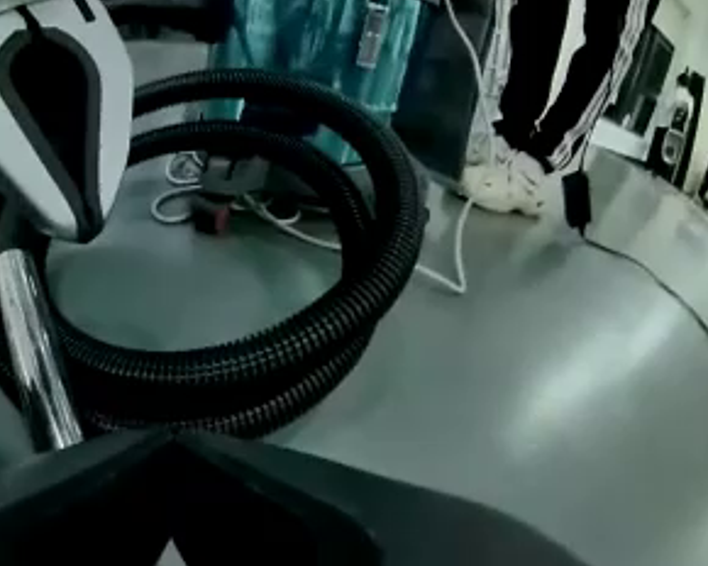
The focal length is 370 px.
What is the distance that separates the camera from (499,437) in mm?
382

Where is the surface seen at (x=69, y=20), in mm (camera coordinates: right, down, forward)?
(-110, -118, 104)

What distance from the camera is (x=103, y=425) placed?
0.20 meters

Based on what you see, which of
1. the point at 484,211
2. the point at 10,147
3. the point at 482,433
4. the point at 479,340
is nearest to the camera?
the point at 10,147

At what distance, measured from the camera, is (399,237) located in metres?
0.29

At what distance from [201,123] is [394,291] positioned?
0.973 feet

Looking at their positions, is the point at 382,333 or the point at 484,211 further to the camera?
the point at 484,211

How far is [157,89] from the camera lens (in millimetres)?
339

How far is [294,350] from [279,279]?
0.738ft

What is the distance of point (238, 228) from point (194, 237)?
2.71 inches

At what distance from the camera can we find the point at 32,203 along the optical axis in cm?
10.3

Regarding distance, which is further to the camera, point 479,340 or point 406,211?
point 479,340

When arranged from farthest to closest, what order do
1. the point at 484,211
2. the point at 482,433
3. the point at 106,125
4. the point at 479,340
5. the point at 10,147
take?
the point at 484,211 → the point at 479,340 → the point at 482,433 → the point at 106,125 → the point at 10,147

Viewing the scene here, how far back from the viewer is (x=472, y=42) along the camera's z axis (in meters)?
0.53

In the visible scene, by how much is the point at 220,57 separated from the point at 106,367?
0.43 metres

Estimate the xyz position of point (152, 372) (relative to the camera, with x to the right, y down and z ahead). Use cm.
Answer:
(-11.6, 5.7, 19.9)

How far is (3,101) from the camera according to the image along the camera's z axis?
8.5 centimetres

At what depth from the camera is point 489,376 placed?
17.43 inches

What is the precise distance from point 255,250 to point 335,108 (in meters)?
0.20

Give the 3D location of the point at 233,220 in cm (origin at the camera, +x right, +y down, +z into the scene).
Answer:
(-16.4, -8.8, 50.0)

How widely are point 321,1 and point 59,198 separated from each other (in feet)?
1.27

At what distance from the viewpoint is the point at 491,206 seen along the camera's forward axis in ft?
2.67

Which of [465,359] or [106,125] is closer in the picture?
[106,125]
